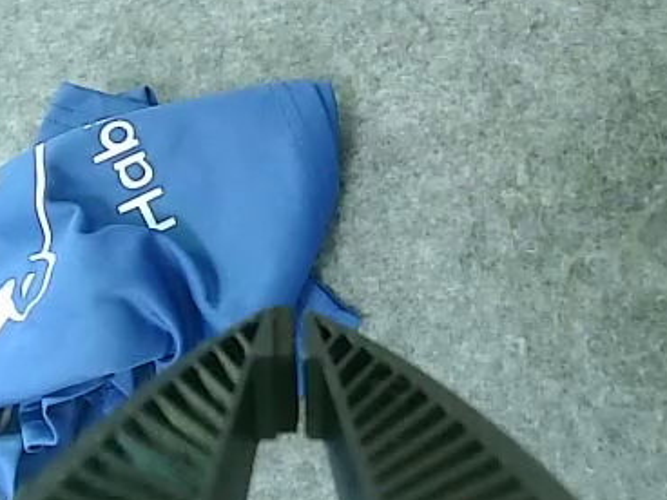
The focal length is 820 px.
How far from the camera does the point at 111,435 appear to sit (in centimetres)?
10.4

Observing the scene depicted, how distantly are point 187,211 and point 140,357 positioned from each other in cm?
6.1

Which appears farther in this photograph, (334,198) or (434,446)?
(334,198)

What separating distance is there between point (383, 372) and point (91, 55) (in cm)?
31.4

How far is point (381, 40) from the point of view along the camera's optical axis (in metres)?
0.354

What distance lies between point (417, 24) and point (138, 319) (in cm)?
17.1

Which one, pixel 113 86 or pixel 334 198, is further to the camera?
pixel 113 86

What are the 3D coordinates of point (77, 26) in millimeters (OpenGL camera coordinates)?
(-125, 109, -393)

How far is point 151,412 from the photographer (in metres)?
0.111

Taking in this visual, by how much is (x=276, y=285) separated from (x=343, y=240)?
4.1 centimetres

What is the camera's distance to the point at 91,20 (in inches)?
15.44

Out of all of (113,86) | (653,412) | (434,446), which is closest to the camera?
(434,446)

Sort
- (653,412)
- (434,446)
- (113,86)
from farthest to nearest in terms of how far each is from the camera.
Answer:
(113,86)
(653,412)
(434,446)

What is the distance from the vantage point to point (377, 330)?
12.93 inches

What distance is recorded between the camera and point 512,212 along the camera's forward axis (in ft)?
1.066

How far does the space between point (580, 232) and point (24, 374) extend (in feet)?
0.708

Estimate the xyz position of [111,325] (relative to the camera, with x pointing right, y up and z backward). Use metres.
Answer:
(-0.081, -0.027, -0.301)

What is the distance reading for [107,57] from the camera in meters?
0.385

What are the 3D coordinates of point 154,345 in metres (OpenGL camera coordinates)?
(-0.066, -0.035, -0.306)

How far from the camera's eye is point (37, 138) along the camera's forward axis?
1.265 feet

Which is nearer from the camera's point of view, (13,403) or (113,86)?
(13,403)

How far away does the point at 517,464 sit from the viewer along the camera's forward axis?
0.316ft

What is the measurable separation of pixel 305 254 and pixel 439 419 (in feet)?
0.697
